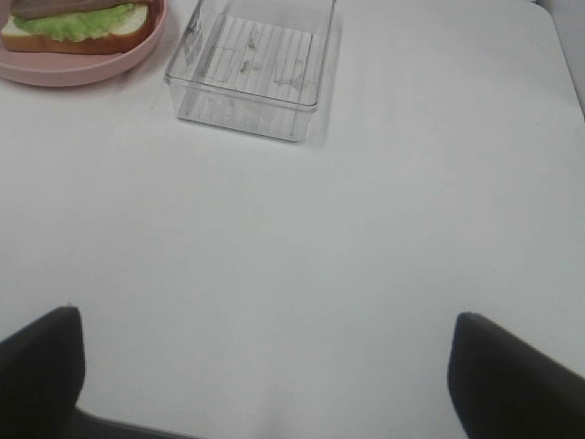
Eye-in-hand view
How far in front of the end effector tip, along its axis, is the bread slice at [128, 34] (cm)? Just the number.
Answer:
40.5
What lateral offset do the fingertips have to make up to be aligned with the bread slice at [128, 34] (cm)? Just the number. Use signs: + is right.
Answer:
-12.8
